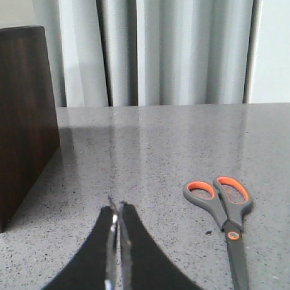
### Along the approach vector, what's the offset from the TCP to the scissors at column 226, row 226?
169 mm

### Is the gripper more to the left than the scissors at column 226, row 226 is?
yes

